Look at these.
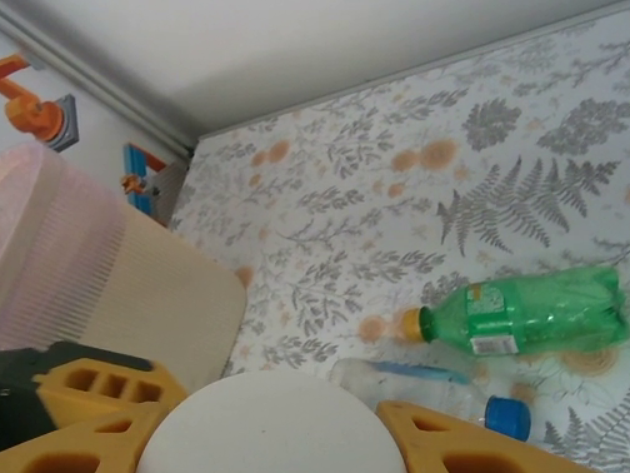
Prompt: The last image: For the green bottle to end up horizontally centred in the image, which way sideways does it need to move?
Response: left

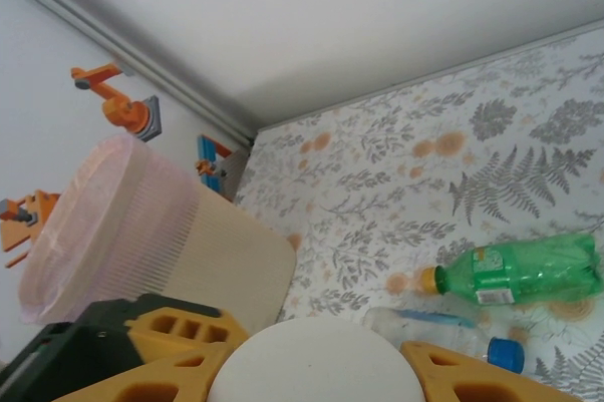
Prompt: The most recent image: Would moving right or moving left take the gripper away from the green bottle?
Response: left

